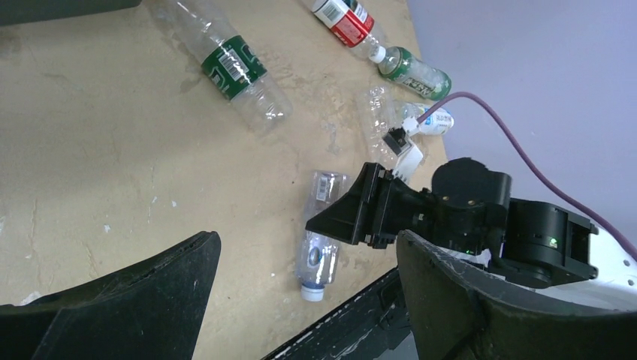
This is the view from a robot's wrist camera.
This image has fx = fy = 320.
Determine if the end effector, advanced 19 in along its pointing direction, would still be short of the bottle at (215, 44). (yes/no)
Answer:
no
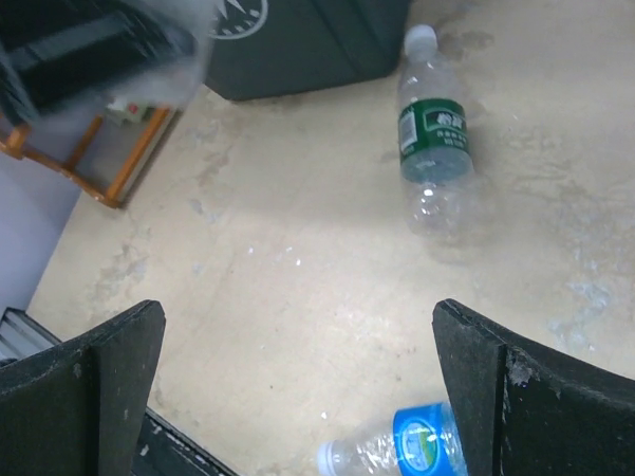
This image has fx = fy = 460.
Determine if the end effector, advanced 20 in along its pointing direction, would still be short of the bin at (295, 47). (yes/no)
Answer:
no
